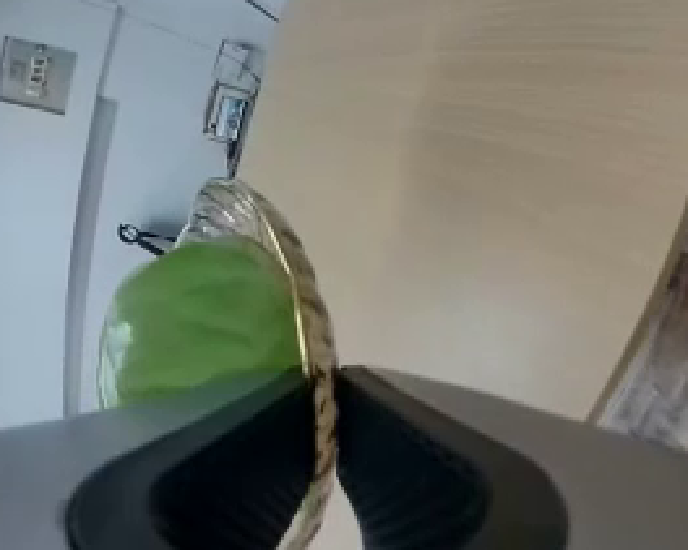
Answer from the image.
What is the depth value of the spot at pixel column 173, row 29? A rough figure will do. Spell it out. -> two hundred thirty-four centimetres
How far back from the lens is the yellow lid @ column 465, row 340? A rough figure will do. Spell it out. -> not in the image
